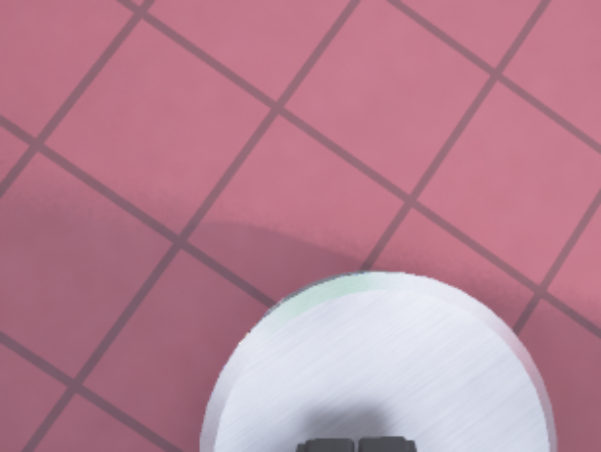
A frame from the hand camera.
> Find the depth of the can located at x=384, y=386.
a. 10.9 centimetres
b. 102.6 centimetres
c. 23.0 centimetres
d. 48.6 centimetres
a
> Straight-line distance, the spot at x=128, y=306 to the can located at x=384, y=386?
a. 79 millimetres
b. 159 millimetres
a
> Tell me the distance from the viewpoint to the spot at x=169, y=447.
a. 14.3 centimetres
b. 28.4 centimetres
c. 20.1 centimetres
a
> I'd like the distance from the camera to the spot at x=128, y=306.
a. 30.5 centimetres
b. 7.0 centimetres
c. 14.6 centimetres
c
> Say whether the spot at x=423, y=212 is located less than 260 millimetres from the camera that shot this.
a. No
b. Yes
b
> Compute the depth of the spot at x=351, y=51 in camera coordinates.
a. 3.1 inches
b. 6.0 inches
b
